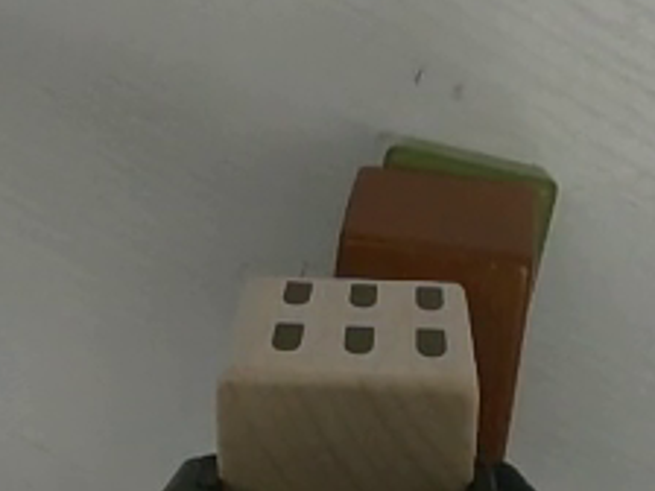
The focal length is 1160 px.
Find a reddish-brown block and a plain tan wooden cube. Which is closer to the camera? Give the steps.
Reddish-brown block: at (466, 232), depth ≈ 17.5 cm
Plain tan wooden cube: at (349, 404), depth ≈ 13.1 cm
Comparison: 13.1 < 17.5
Answer: plain tan wooden cube
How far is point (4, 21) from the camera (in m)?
0.225
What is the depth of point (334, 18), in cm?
21.9
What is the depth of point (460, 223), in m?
0.178
